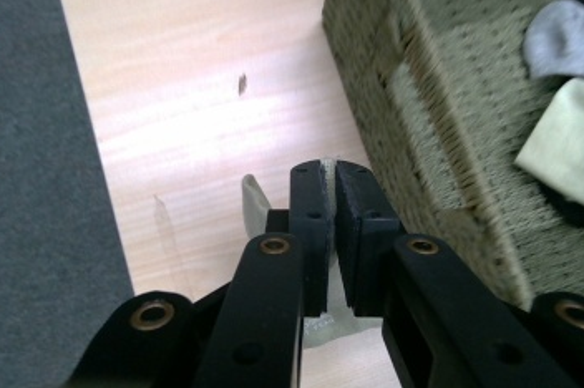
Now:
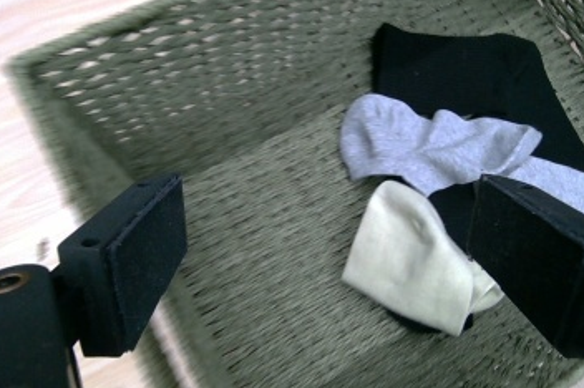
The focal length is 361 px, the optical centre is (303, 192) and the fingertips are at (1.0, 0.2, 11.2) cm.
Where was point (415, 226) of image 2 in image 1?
out of view
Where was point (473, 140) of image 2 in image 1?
out of view
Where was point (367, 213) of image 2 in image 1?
[552, 104]
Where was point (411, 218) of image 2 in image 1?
out of view
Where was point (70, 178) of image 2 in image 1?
out of view
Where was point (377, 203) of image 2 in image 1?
[563, 96]
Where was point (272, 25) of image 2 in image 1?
out of view
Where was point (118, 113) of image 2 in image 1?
out of view
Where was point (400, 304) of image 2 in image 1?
[576, 186]
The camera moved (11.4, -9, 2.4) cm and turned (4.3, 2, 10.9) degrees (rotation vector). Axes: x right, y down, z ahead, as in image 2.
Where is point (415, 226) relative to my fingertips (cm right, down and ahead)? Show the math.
In image 1: out of view, so can't triangulate
Estimated depth ≈ 23.1 cm
Right of the camera = (x − centre x) × depth / focal length = (415 − 303) × 23.1 / 361 = 7.2 cm
Down from the camera = (y − centre y) × depth / focal length = (226 − 192) × 23.1 / 361 = 2.2 cm
From the fingertips = (right, down, depth) − fingertips = (7.2, 2.2, 23.1) − (1.0, 0.2, 11.2) = (6.2, 2.0, 11.9) cm
Would closing now pinch that exact spot? no
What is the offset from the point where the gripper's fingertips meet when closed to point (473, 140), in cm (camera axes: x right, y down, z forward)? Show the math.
In image 1: out of view, so can't triangulate
Estimated depth ≈ 26.2 cm
Right of the camera = (x − centre x) × depth / focal length = (473 − 303) × 26.2 / 361 = 12.3 cm
Down from the camera = (y − centre y) × depth / focal length = (140 − 192) × 26.2 / 361 = -3.8 cm
From the fingertips = (right, down, depth) − fingertips = (12.3, -3.8, 26.2) − (1.0, 0.2, 11.2) = (11.3, -4.0, 15.0) cm
Would closing now pinch that exact spot? no
